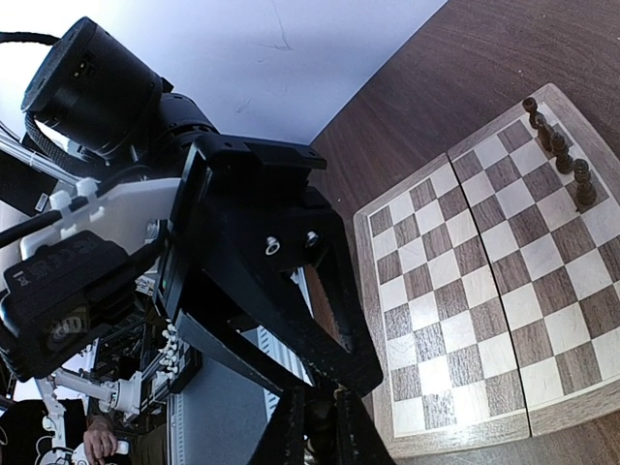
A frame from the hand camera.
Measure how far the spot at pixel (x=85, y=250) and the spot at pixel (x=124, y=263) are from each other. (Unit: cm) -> My estimate is 1.4 centimeters.
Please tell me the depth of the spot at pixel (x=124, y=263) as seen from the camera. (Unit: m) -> Roughly 0.093 meters from the viewpoint.
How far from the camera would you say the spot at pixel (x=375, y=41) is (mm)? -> Roughly 557 millimeters from the viewpoint.
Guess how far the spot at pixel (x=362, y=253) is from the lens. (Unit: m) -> Somewhere near 0.378 meters.
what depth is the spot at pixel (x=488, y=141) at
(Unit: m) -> Its depth is about 0.295 meters.
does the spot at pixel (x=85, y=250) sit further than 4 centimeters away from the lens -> yes
